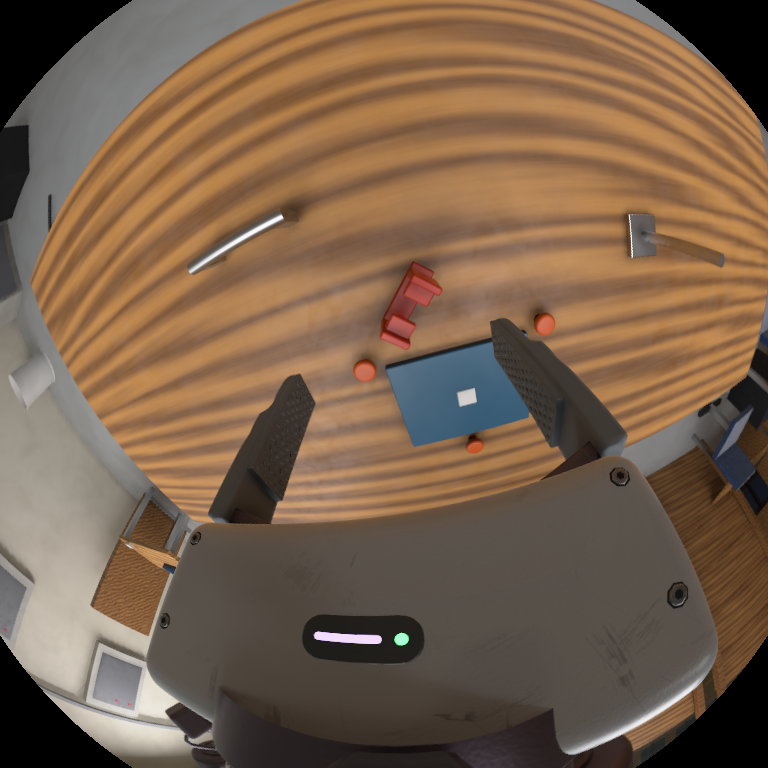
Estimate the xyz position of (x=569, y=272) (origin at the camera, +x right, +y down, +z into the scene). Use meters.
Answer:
(0.224, -0.135, 0.263)

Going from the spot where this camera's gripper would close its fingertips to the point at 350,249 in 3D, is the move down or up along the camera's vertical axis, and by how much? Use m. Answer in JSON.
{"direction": "up", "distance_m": 0.131}

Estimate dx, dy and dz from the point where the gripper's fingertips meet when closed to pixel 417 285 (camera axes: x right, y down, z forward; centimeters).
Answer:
(2.3, -7.8, 8.9)

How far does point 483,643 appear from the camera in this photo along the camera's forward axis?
23mm

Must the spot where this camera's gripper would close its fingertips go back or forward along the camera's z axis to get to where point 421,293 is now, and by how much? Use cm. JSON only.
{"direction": "forward", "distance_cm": 9.3}

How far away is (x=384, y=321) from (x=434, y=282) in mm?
66

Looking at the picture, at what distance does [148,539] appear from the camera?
6.025 ft

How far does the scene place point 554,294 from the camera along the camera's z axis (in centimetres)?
28.0

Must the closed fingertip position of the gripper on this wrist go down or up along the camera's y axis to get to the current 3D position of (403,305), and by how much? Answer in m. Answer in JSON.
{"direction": "up", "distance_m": 0.075}

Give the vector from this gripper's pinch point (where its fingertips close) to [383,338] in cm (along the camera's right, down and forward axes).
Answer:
(-0.7, -3.2, 10.7)

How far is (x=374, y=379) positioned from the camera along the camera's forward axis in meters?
0.352

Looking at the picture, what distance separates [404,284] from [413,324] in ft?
0.175

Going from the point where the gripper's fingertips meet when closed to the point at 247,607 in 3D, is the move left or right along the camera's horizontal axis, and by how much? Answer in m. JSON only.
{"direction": "left", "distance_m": 0.032}

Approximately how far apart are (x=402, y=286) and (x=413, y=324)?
0.172ft

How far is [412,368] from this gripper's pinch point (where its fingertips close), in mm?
185

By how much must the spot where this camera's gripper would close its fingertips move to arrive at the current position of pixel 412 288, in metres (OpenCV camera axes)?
(0.019, -0.075, 0.091)

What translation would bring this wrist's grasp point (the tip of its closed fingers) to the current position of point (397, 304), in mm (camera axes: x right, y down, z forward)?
(8, -76, 144)

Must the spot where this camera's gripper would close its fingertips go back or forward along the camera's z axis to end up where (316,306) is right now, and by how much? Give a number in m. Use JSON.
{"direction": "forward", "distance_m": 0.154}

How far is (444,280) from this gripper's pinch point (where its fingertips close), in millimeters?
180

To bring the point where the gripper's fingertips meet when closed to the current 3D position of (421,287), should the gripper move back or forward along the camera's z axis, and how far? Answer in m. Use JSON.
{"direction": "forward", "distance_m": 0.090}
